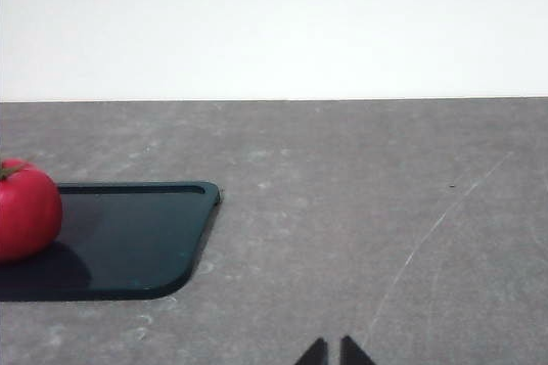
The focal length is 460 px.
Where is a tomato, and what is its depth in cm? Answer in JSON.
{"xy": [29, 202], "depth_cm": 32.0}
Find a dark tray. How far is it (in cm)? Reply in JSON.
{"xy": [131, 240], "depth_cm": 36.7}
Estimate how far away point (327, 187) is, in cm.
45.1
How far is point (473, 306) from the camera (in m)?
0.308
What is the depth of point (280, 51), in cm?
64.8
